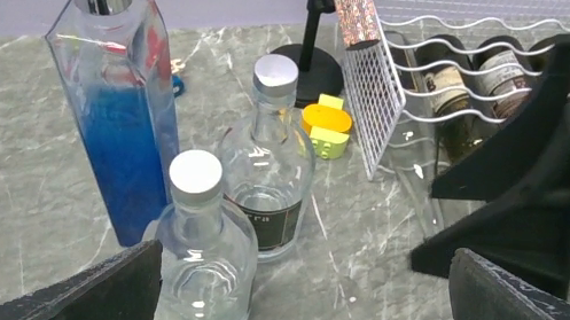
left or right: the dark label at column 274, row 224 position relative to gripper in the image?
left
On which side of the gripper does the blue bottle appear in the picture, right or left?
left
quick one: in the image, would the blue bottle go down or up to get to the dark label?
down
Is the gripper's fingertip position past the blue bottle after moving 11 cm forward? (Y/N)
N.
